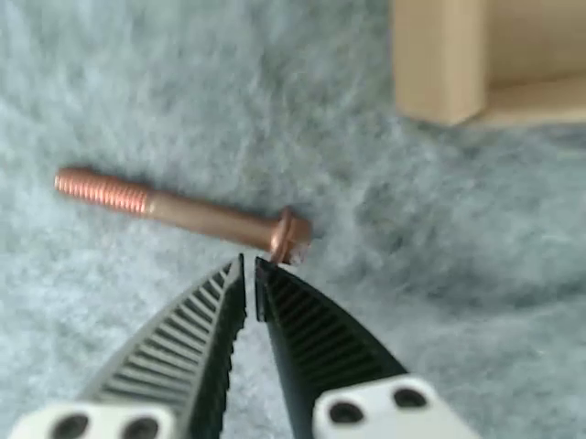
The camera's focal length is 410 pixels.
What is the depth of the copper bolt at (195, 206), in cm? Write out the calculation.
Actual span ≈ 7.2 cm
Endpoints: (71, 167), (307, 243)
Apparent span = √((307 - 71)² + (243 - 167)²) = 248 px
Distance = focal length × actual span / apparent span = 410 × 7.2 / 248 = 11.9 cm
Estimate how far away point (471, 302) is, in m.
0.134
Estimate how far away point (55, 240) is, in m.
0.129
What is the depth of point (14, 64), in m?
0.109
